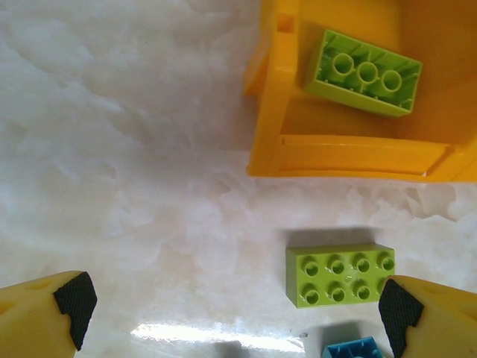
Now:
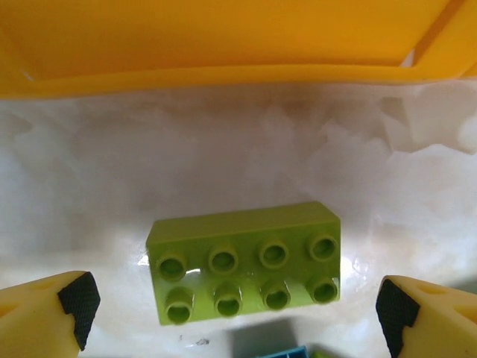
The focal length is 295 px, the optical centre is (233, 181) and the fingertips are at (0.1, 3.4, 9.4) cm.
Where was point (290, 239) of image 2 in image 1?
[370, 257]
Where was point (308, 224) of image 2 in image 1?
[379, 251]
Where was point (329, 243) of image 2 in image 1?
[390, 262]
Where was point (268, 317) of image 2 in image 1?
[345, 319]
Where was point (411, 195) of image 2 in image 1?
[425, 243]
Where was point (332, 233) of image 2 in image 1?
[392, 257]
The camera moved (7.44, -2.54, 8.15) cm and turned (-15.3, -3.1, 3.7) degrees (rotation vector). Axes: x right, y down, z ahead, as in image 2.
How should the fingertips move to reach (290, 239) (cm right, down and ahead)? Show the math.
Match in image 1: (370, 257)
Lens distortion: small
Without the rotation = (370, 257) rotated by (15.3, 3.1, -3.7) degrees = (388, 168)
Shift in x = 388 - 290 = 98 px
Pixels from centre = 388 - 233 = 155 px
Depth = (focal length * move right - pixels from centre * move ahead) / shift = (295 * 7.44 - 155 * 8.15) / 98 = (2194.8 - 1263.25) / 98 = 931.55 / 98 = 9.5 cm
Right of the camera = (x - centre x) * depth / focal length = (290 - 233) * 9.5 / 295 = 1.8 cm
Down from the camera = (y - centre y) * depth / focal length = (239 - 181) * 9.5 / 295 = 1.9 cm
Offset = (right, down, depth) - fingertips = (1.8, 1.9, 9.5) - (0.1, 3.4, 9.4) = (1.7, -1.5, 0.1) cm
Between the fingers? maybe
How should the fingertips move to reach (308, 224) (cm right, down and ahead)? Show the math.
Match in image 1: (379, 251)
Lens distortion: small
Without the rotation = (379, 251) rotated by (15.3, 3.1, -3.7) degrees = (398, 162)
Shift in x = 398 - 308 = 90 px
Pixels from centre = 398 - 233 = 165 px
Depth = (focal length * move right - pixels from centre * move ahead) / shift = (295 * 7.44 - 165 * 8.15) / 90 = (2194.8 - 1344.75) / 90 = 850.05 / 90 = 9.4 cm
Right of the camera = (x - centre x) * depth / focal length = (308 - 233) * 9.4 / 295 = 2.4 cm
Down from the camera = (y - centre y) * depth / focal length = (224 - 181) * 9.4 / 295 = 1.4 cm
Offset = (right, down, depth) - fingertips = (2.4, 1.4, 9.4) - (0.1, 3.4, 9.4) = (2.3, -2.0, 0.0) cm
Between the fingers? no
